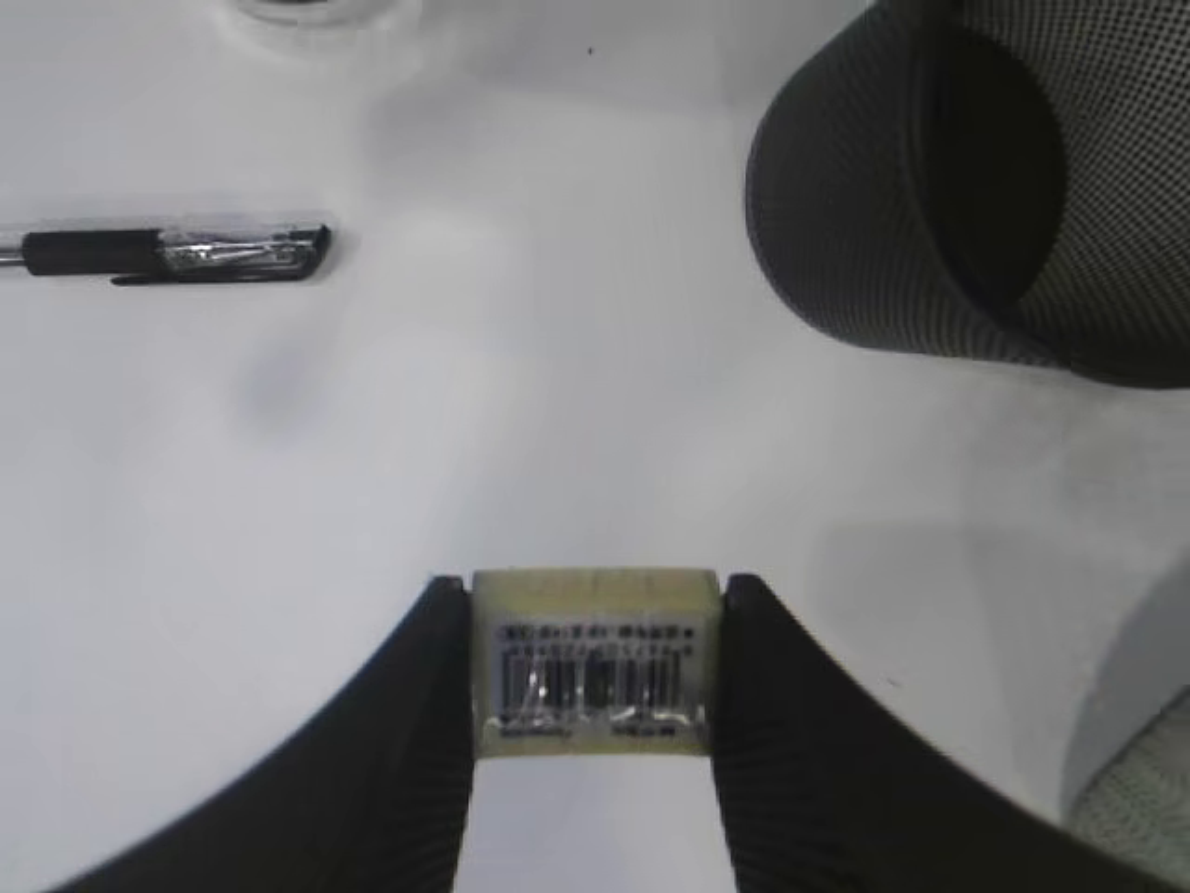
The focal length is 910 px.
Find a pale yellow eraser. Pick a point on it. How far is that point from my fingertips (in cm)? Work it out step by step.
Where the fingertips would meet: pixel (590, 602), depth ≈ 12.1 cm
Pale yellow eraser: pixel (595, 659), depth ≈ 11.0 cm
Forward = object depth - fingertip depth = 11.0 - 12.1 = -1.1 cm
Right of the fingertips ≈ 0.1 cm
Down from the fingertips ≈ 0.5 cm
Straight-line distance = √(forward² + right² + down²) = √((-1.1)² + 0.1² + 0.5²) = 1.2 cm
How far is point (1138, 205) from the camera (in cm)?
20.1
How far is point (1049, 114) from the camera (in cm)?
22.3
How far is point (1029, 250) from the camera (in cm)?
23.0
